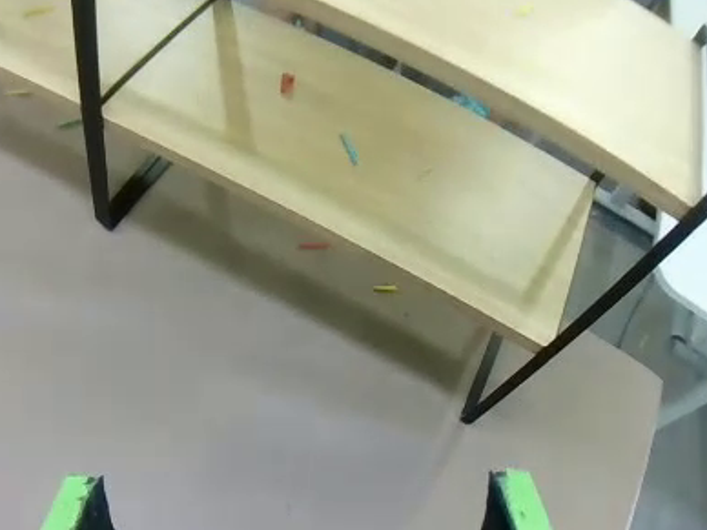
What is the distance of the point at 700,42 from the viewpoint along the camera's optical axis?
434mm

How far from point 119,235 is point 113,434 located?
0.658 ft

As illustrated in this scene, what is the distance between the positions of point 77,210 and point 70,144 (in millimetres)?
91

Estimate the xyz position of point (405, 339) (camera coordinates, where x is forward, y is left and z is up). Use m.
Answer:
(0.634, -0.051, -0.071)

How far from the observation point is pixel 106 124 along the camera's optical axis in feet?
1.627

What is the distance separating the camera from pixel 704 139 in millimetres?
366

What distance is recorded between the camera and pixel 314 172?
50.6 centimetres

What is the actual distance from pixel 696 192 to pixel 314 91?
1.089ft

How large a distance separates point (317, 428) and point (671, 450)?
146.2cm

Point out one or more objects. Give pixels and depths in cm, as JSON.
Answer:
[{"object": "shelves", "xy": [432, 24], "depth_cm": 35.1}]

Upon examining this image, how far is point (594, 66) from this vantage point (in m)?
0.372

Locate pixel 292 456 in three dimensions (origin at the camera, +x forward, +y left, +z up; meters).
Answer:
(0.550, 0.051, -0.164)

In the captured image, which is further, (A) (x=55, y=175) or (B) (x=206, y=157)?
(A) (x=55, y=175)

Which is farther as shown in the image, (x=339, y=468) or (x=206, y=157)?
(x=339, y=468)

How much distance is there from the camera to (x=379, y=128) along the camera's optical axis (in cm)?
55.0

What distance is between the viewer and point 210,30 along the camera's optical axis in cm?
57.4

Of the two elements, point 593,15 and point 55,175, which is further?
point 55,175

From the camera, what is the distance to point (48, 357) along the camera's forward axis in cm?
53.9
